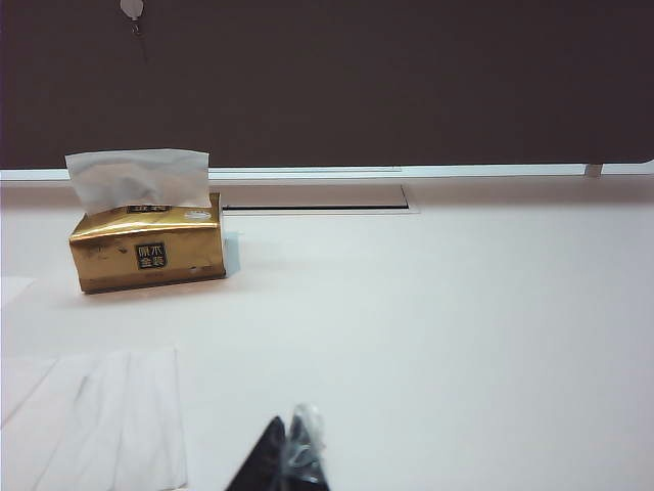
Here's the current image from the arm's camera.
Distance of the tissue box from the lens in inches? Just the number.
17.5
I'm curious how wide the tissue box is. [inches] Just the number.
3.1
